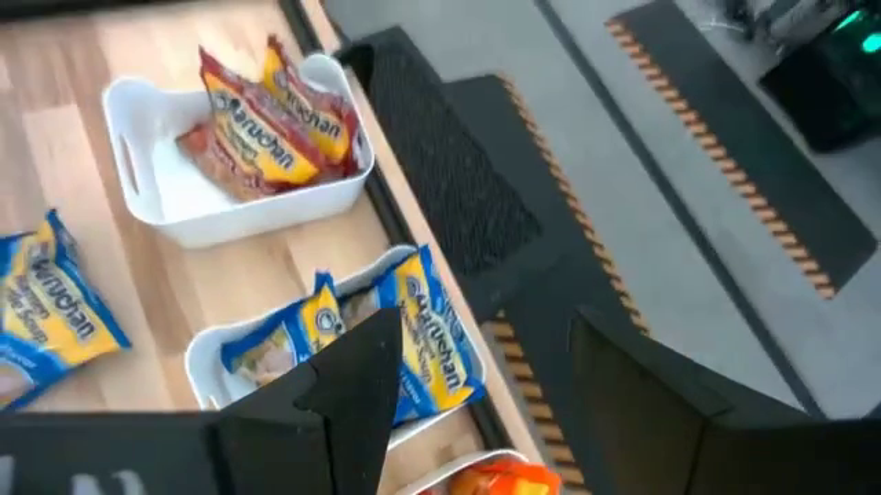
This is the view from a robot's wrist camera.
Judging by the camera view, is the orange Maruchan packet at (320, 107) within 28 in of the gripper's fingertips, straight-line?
Yep

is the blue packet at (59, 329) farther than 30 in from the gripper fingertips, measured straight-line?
Nope

